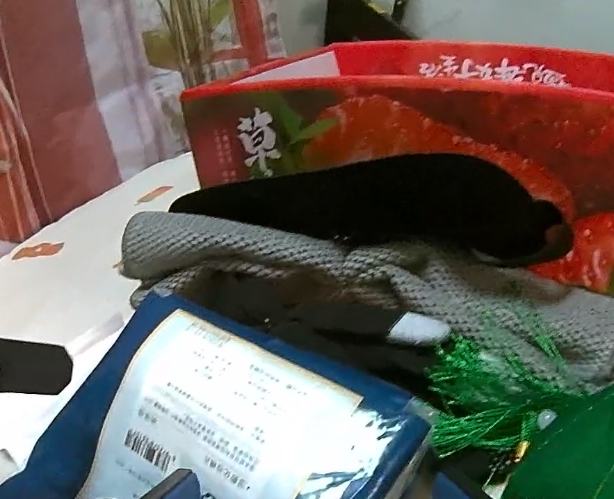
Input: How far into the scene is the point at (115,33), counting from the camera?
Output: 23 inches
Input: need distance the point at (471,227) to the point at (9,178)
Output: 18 inches
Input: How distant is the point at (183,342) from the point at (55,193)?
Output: 17 inches
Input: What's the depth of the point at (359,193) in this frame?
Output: 10 inches
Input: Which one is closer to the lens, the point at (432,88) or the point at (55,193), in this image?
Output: The point at (432,88)
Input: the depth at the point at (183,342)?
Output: 8 inches
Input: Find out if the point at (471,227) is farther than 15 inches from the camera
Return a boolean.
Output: False
